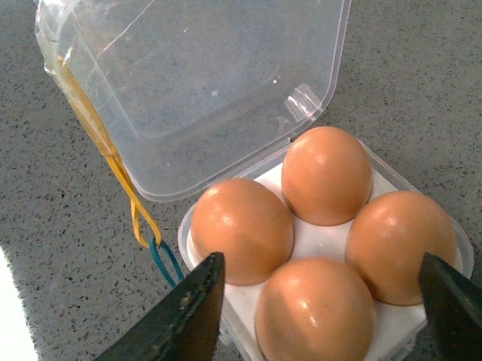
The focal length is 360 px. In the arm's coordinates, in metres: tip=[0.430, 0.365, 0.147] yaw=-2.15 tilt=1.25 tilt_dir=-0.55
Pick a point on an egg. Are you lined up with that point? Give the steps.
Egg: pixel (326, 170)
Spot straight below the gripper: (316, 292)
Offset right in the image ≈ 0.006 m
Offset up in the image ≈ 0.053 m
Image right, in the arm's axes = (cos(yaw), sin(yaw)) = (cos(-2.15), sin(-2.15)) = (-0.547, -0.837)
Image up, in the arm's axes = (-sin(yaw), cos(yaw)) = (0.837, -0.547)
Move = offset right × image right + offset up × image up = 0.006 × (-0.547, -0.837) + 0.053 × (0.837, -0.547) = (0.041, -0.034) m
Target = tip + move = (0.430, 0.365) + (0.041, -0.034) = (0.471, 0.331) m
Length of the move = √(0.041² + (-0.034)²) = 0.053 m
Lined up (within 0.02 m)? 0.053 ≥ 0.02, so no
